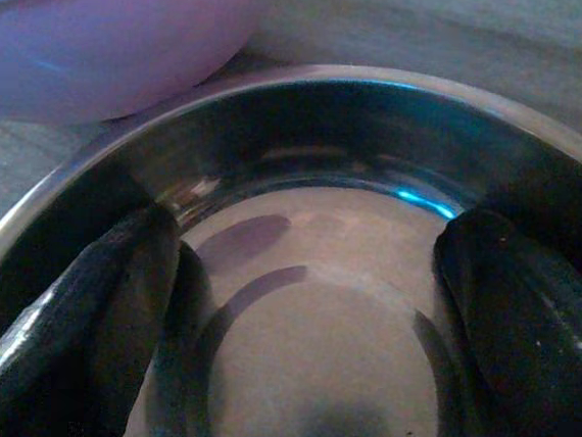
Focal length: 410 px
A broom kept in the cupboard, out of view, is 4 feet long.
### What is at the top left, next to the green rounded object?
That object is purple, not green; a shiny metal bowl is next to it.

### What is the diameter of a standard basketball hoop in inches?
A standard basketball hoop is 18 inches in diameter.

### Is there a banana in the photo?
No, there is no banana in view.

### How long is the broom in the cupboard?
The broom is 4 feet long.

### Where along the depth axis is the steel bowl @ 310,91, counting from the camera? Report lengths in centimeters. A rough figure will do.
~9cm

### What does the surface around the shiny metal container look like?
It is a plain, greyish surface.

